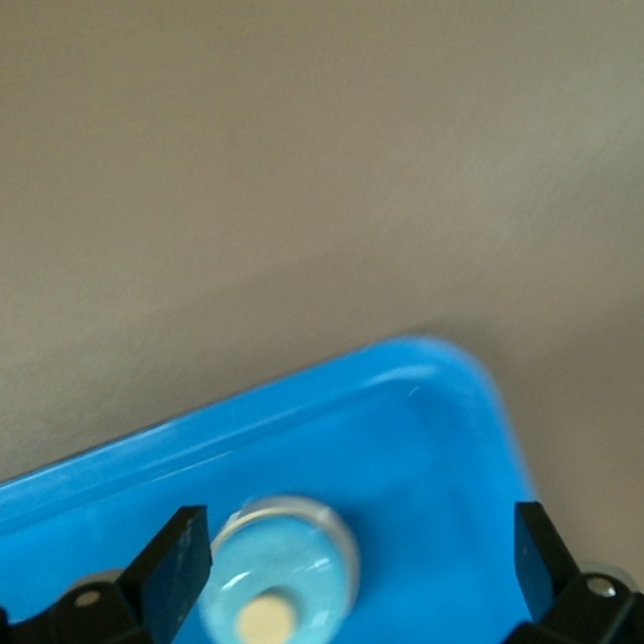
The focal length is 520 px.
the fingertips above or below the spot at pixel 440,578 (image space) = above
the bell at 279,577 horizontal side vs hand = left
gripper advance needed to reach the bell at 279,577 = 3.7 cm
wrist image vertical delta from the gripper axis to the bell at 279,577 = 4.6 cm down
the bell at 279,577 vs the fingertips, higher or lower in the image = lower
